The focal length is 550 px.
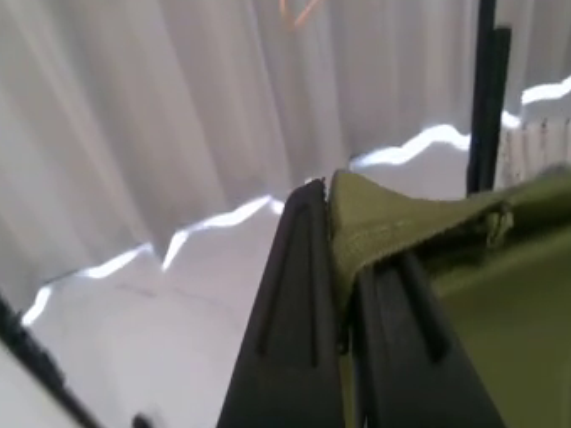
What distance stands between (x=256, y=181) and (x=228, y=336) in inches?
19.38

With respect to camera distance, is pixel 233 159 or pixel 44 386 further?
pixel 233 159

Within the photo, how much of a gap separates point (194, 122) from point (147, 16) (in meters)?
0.303

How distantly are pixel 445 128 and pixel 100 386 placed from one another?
127.4 centimetres

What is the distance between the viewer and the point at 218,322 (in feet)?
4.561

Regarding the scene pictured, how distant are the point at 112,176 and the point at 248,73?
0.438 meters

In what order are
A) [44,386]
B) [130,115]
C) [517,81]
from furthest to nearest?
[517,81] → [130,115] → [44,386]

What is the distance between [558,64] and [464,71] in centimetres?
39.8

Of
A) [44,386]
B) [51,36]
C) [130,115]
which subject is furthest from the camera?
[130,115]

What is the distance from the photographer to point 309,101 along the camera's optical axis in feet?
4.858

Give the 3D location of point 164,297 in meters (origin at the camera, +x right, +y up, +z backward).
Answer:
(-0.328, -0.227, -1.481)

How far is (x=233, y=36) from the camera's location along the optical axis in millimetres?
1314

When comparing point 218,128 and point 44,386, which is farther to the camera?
point 218,128

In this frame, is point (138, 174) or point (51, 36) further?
point (138, 174)

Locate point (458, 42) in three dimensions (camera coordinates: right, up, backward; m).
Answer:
(0.496, 0.488, -1.547)

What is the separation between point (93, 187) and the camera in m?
1.434

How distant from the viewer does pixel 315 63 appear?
1.395 metres

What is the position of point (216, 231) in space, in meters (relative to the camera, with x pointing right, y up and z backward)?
(-0.205, -0.053, -1.633)

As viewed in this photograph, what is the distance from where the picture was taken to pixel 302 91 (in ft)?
4.780

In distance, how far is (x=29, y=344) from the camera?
2.309 ft

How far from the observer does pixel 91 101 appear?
126.2 centimetres

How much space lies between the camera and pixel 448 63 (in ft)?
5.253

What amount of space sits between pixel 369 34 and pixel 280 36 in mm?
261
